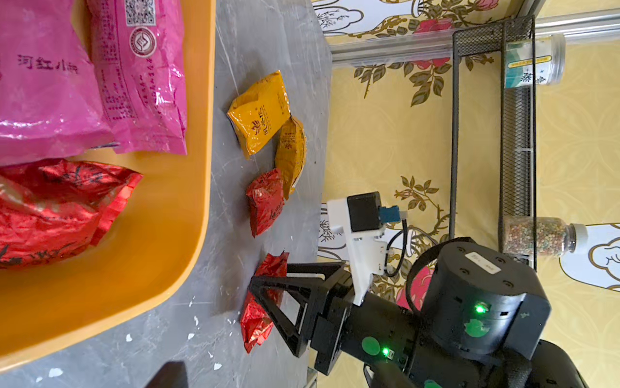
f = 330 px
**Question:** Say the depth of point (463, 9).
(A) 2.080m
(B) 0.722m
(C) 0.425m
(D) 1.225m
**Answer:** (B) 0.722m

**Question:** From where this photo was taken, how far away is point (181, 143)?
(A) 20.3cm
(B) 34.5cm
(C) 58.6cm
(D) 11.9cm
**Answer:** (A) 20.3cm

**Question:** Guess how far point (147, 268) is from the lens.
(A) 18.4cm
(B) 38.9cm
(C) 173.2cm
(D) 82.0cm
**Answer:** (A) 18.4cm

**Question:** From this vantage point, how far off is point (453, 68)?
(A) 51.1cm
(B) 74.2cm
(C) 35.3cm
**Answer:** (B) 74.2cm

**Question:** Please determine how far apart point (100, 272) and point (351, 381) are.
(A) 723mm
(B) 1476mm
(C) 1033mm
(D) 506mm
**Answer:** (A) 723mm

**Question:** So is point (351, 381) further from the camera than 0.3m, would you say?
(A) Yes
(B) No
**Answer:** (A) Yes

